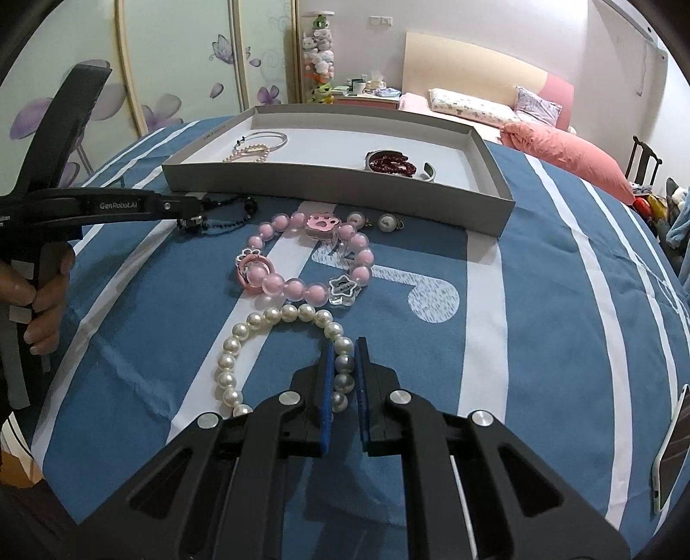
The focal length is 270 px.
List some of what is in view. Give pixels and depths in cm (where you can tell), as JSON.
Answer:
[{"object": "striped cloth", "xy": [539, 302], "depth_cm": 14.7}, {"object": "white pearl bracelet", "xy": [276, 349]}]

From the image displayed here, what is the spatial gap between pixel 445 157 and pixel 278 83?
194.7cm

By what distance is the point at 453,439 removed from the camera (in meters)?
0.060

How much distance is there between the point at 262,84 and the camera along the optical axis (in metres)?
1.370

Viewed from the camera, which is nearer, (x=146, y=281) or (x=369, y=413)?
(x=369, y=413)

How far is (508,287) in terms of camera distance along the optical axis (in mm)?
156

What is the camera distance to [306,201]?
0.681 feet

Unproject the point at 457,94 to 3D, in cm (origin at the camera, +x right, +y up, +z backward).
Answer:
(83.1, 136.2, -148.2)

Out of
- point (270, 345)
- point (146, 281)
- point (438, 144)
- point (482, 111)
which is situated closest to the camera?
point (270, 345)

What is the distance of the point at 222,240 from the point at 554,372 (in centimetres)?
24.2

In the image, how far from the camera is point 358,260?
16.0 centimetres

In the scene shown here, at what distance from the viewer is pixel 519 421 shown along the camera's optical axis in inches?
3.94

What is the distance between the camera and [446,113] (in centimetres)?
140.1

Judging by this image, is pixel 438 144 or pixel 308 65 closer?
pixel 438 144

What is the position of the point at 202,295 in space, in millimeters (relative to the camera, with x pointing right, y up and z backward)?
(-89, -10, -151)

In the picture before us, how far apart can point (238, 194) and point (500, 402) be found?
25.0cm

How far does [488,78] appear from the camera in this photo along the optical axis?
138.1 cm

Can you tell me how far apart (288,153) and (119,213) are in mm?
208
